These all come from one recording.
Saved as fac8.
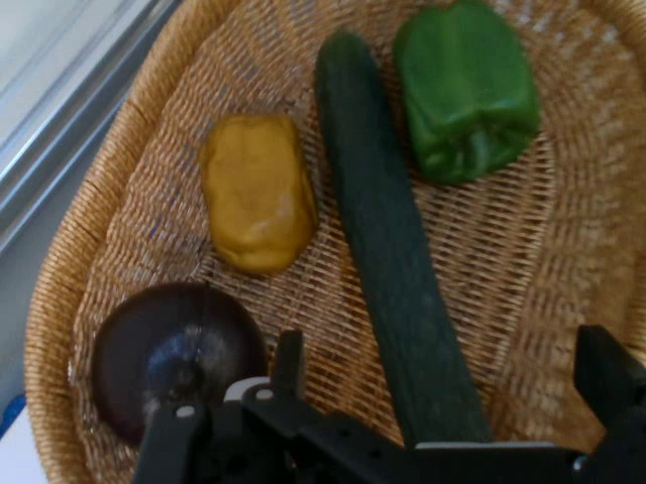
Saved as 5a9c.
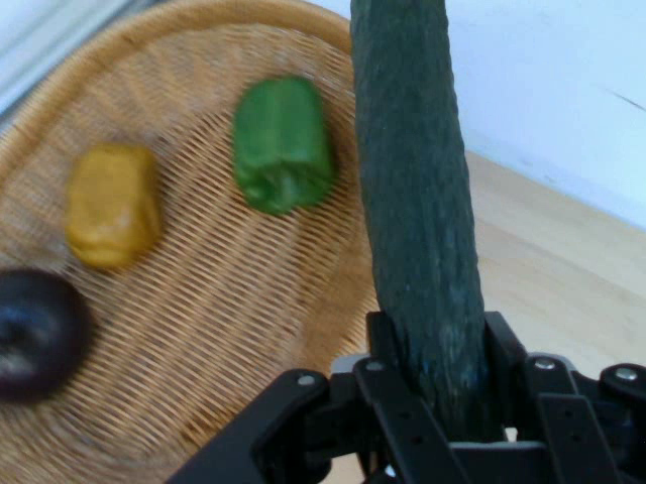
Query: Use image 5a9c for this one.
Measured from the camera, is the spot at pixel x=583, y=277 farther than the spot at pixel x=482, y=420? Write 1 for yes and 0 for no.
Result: 1
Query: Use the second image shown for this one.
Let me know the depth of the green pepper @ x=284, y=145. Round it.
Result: Approximately 37 centimeters
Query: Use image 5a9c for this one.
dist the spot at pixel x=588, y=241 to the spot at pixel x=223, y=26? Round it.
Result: Approximately 29 centimeters
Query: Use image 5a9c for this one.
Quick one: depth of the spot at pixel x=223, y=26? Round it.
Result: Approximately 42 centimeters
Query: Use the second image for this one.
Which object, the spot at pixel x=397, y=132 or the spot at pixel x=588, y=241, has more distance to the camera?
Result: The spot at pixel x=588, y=241
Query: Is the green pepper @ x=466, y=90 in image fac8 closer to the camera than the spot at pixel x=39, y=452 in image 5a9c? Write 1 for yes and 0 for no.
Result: 1
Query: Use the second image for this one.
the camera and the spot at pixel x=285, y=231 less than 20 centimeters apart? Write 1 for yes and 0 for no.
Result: 0
